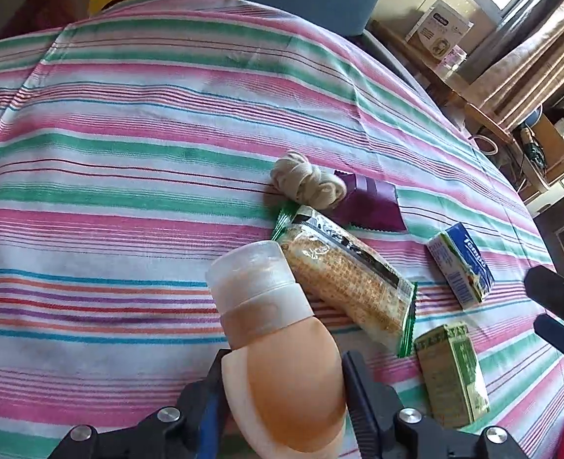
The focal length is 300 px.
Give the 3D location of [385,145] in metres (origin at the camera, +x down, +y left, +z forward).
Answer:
(-0.100, -0.118, 0.327)

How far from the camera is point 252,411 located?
8.2cm

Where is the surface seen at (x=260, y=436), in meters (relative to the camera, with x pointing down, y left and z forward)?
(0.064, 0.007, 0.078)

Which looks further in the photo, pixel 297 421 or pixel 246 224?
pixel 246 224

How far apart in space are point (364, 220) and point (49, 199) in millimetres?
204

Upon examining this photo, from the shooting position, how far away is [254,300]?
0.327ft

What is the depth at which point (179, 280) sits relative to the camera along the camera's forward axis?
0.149m

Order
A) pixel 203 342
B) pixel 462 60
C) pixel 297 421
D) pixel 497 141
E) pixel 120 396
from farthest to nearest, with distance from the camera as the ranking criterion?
pixel 462 60
pixel 497 141
pixel 203 342
pixel 120 396
pixel 297 421

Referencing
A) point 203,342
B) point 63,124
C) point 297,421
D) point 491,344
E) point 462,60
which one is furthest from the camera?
point 462,60

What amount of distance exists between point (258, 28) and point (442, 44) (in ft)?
3.162

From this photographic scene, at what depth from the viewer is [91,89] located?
199 mm

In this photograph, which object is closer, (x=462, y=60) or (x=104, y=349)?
(x=104, y=349)

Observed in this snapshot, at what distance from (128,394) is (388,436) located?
10.9 centimetres

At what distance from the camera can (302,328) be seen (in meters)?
0.099

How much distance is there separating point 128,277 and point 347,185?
0.153 m

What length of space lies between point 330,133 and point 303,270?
0.579 feet

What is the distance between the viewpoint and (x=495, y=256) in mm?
323

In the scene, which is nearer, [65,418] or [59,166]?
[65,418]

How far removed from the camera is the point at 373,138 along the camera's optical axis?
323 mm

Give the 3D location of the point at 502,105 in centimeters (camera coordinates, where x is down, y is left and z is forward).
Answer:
(-70.1, -111.9, 116.9)

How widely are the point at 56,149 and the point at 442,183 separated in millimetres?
399

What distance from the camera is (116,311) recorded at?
125 mm

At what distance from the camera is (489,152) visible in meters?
0.871
